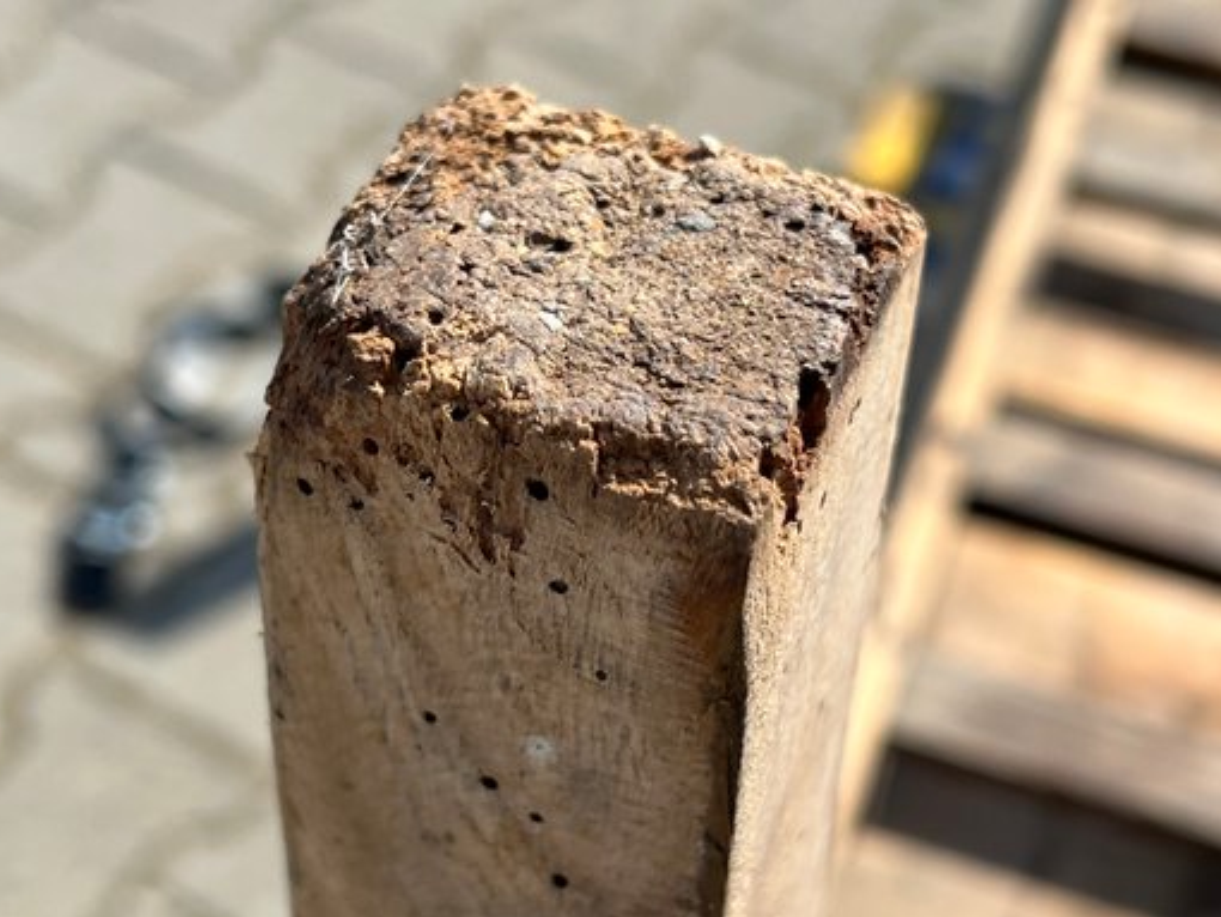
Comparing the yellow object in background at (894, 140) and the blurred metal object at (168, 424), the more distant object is the yellow object in background.
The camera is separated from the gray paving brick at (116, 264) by 1.58 m.
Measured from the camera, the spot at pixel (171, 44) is 1.72 m away.
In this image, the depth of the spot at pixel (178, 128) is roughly 1.67 m.
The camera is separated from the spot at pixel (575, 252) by 0.79 m.
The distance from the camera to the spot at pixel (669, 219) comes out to 0.79 m.
